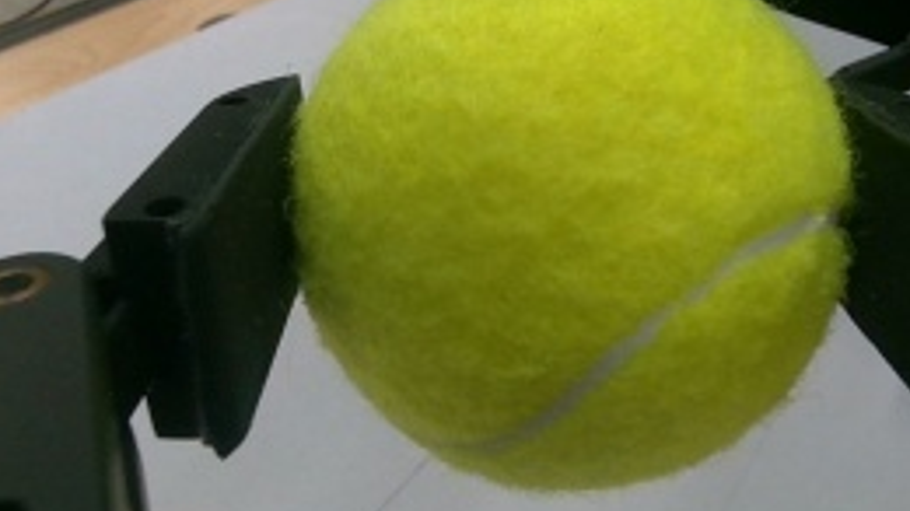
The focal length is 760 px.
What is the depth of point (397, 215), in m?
0.083
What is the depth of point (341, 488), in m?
0.255
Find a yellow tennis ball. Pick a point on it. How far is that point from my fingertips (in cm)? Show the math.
Where the fingertips would meet: at (543, 162), depth ≈ 10.8 cm
Yellow tennis ball: at (575, 159), depth ≈ 7.7 cm
Ahead = object depth − fingertip depth = 7.7 − 10.8 = -3.1 cm
Right of the fingertips ≈ 0.2 cm
Down from the fingertips ≈ 0.1 cm
Straight-line distance = √(ahead² + right² + down²) = √((-3.1)² + 0.2² + 0.1²) = 3.1 cm
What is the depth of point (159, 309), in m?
0.078
